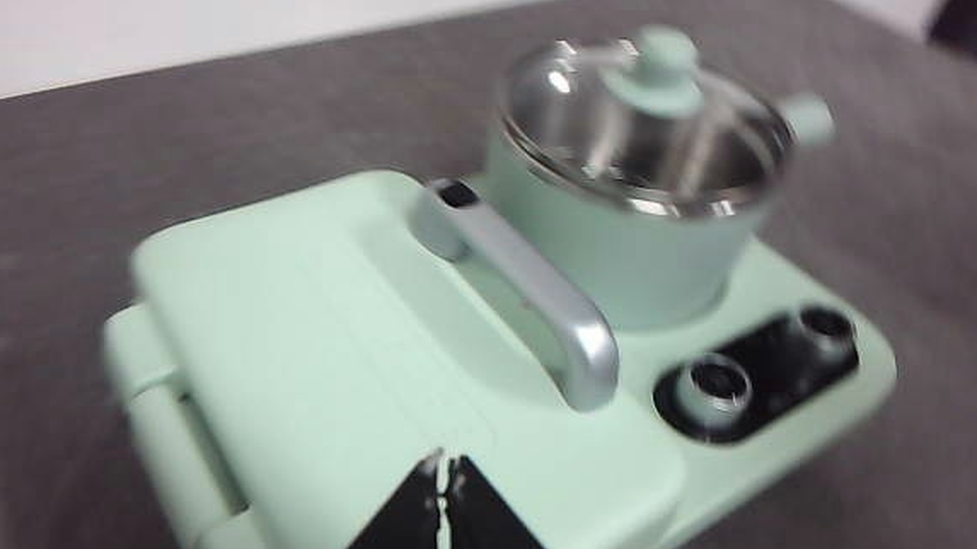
Looking at the gripper, you'd find the mint-green steamer pot at 623,193 off to the right in this shot.
In the image, the sideways direction away from the lid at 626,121 for the gripper is left.
